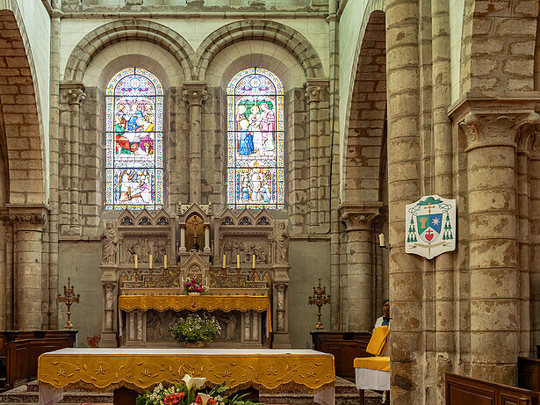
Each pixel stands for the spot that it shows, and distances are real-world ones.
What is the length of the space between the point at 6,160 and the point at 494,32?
509 inches

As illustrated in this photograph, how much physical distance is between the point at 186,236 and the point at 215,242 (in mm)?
621

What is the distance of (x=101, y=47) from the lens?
21389 mm

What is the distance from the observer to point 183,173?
21.1m

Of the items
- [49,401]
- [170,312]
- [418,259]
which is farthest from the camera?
[170,312]

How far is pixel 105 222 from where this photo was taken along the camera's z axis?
19928mm

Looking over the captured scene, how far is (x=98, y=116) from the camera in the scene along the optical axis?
70.2 feet

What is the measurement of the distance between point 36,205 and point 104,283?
7.15 ft

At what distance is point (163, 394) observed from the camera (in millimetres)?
6997

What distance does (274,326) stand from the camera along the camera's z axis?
778 inches

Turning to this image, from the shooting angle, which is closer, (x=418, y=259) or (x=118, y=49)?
(x=418, y=259)

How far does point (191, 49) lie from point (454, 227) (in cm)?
1124

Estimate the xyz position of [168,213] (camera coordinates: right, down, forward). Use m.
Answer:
(-2.17, 0.24, 20.03)

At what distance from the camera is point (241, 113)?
72.7 feet

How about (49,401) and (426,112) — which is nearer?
(49,401)

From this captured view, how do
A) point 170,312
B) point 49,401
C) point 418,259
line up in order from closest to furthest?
point 49,401
point 418,259
point 170,312

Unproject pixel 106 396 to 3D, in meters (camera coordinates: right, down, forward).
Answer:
(-2.58, 3.06, 14.84)

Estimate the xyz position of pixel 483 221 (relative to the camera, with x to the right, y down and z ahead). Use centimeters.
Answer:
(243, 22, 1103)

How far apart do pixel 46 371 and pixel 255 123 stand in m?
14.3

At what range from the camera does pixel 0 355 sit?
1753 centimetres

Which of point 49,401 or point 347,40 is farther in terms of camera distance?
point 347,40

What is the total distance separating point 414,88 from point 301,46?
9361 millimetres

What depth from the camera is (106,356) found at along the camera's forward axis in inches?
321
